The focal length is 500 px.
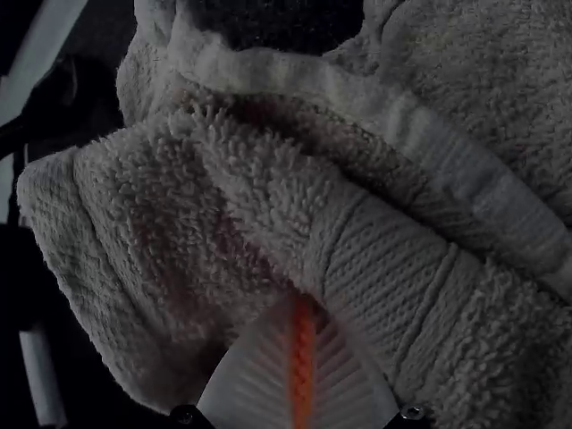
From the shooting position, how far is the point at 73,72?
0.26 metres

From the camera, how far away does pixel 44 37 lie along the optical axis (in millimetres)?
454

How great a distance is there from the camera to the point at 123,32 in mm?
247

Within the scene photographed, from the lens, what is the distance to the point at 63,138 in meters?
0.29

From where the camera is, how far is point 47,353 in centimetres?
28.6

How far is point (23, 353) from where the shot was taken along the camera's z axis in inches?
10.88

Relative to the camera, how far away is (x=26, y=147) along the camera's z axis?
0.37 m

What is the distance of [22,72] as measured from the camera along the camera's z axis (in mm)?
507
